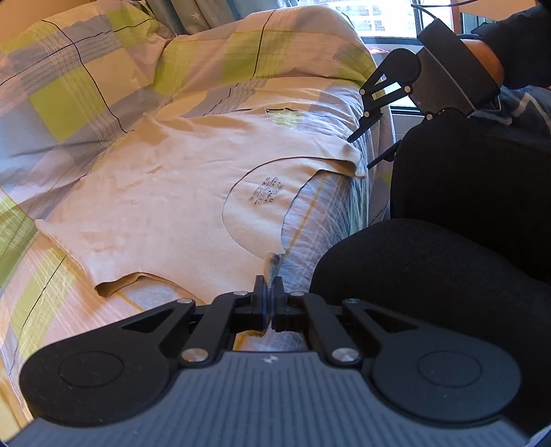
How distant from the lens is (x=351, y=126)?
14.11 inches

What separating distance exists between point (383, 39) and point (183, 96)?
204.5cm

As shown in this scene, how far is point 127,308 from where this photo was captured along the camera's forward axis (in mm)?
196

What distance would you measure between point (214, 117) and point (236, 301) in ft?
1.277

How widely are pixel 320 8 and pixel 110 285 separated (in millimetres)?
630

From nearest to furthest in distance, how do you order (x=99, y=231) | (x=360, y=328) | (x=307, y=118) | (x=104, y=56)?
(x=360, y=328)
(x=99, y=231)
(x=307, y=118)
(x=104, y=56)

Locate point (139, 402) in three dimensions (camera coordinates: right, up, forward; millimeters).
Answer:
(-28, -39, 39)

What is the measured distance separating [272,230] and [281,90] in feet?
1.089

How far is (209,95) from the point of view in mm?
547

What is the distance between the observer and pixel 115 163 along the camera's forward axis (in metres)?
0.440

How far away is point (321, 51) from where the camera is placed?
1.498 ft

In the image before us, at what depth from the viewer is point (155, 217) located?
10.60 inches

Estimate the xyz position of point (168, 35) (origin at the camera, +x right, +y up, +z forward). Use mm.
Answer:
(-317, 572, 600)

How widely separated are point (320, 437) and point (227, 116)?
0.437 m

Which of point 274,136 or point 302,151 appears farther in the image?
point 274,136

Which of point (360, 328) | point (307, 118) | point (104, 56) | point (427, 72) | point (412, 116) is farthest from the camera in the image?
point (412, 116)

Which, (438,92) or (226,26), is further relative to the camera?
(226,26)

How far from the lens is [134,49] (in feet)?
1.779

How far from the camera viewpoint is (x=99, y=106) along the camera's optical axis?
485 mm

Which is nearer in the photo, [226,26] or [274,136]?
[274,136]

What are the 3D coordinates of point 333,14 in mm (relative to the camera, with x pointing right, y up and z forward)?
(139, 446, 415)

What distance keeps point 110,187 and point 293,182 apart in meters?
0.307

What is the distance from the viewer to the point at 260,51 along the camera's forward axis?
50.8 centimetres
